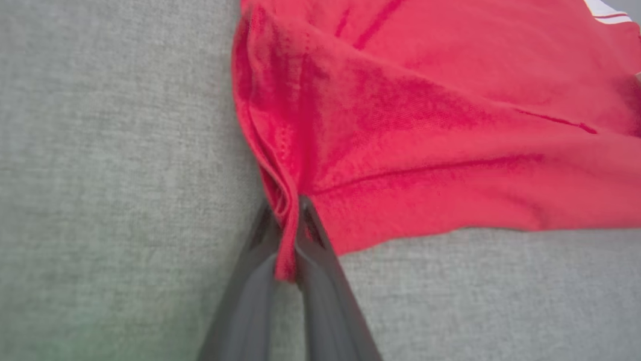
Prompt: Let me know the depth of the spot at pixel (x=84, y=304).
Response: The depth is 6.9 cm.

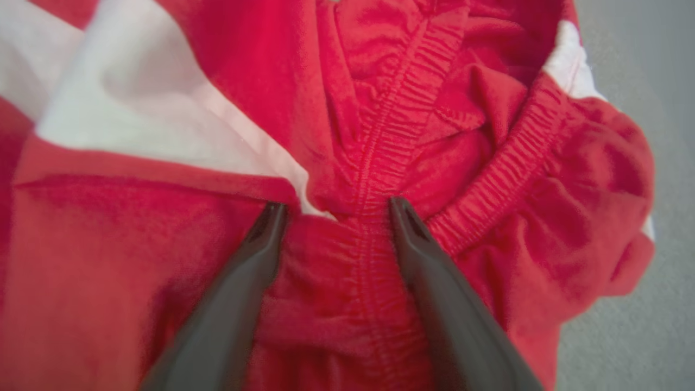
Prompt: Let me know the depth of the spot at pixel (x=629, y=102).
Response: The depth is 13.9 cm.

